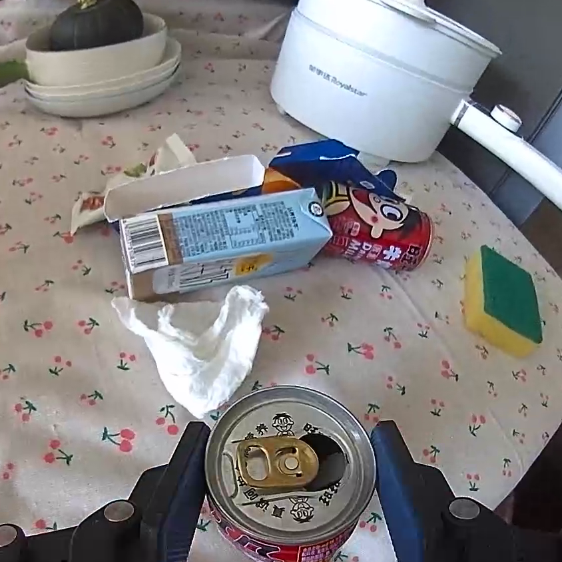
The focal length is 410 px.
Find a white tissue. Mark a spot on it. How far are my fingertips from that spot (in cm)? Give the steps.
Where the fingertips would meet: pixel (293, 434), depth ≈ 13.1 cm
White tissue: pixel (204, 345), depth ≈ 20.3 cm
Ahead = object depth - fingertip depth = 20.3 - 13.1 = 7.2 cm
Right of the fingertips ≈ -4.5 cm
Down from the fingertips ≈ -2.6 cm
Straight-line distance = √(ahead² + right² + down²) = √(7.2² + (-4.5)² + (-2.6)²) = 8.9 cm
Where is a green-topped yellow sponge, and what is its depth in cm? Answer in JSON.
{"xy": [500, 291], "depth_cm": 29.1}
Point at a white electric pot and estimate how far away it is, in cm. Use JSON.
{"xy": [378, 72], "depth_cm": 32.2}
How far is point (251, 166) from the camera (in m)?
0.222
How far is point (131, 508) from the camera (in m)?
0.073
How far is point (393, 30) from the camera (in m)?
0.285
